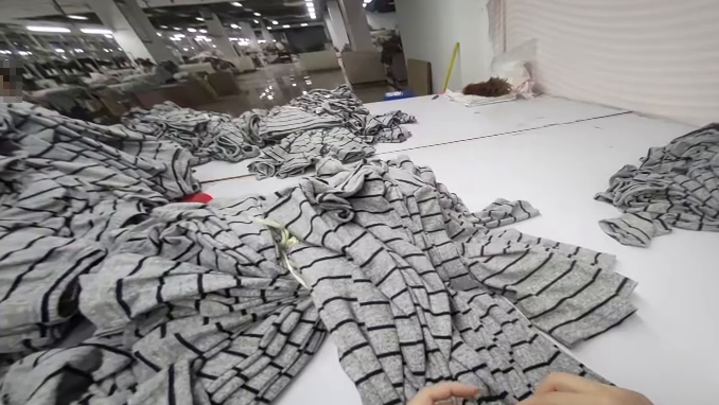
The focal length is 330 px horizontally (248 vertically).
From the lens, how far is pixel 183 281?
0.45m

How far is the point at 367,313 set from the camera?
38.7 centimetres

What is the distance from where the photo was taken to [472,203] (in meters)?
0.75

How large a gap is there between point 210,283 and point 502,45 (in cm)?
243.0

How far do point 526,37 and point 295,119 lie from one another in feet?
4.93

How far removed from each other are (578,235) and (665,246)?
15.0 centimetres

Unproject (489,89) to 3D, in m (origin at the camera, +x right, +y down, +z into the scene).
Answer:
(0.716, -0.827, 1.762)

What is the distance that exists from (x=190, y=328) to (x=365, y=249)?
23.5 cm

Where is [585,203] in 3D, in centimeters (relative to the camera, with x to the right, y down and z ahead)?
(51.8, 0.1, 66.8)

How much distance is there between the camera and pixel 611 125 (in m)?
1.14

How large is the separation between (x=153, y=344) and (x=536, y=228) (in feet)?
2.04

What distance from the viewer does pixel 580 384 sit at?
215 millimetres

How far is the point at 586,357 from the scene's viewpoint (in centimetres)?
33.8

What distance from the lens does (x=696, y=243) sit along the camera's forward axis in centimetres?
47.2

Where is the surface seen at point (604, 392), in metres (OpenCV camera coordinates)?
(0.179, 0.188, 0.198)

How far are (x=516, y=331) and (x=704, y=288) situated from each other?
0.32 meters

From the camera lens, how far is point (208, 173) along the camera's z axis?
1.38 m

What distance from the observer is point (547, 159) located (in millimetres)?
934
